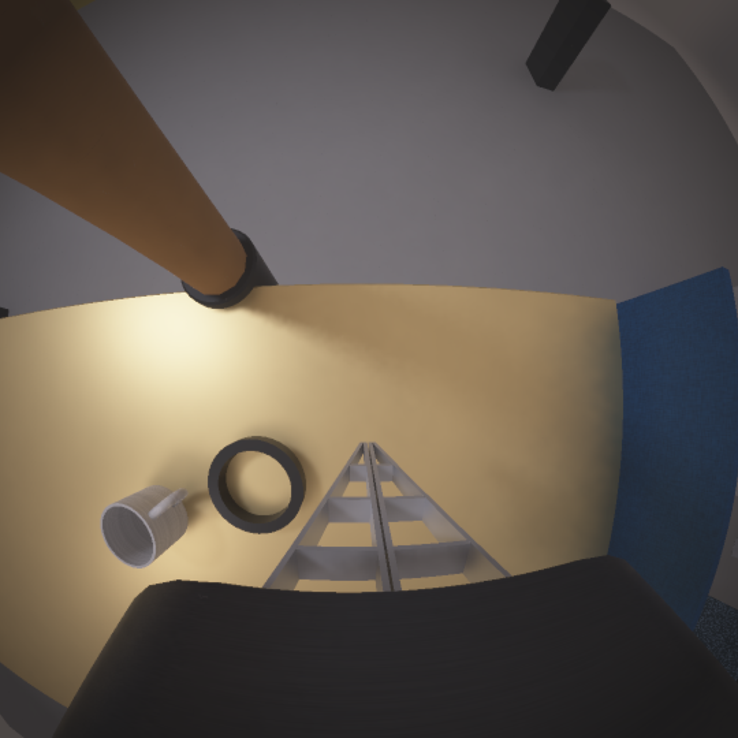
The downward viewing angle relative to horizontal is 85 degrees.
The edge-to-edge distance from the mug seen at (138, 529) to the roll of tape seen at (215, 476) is 2cm.
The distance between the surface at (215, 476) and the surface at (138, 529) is 14cm.
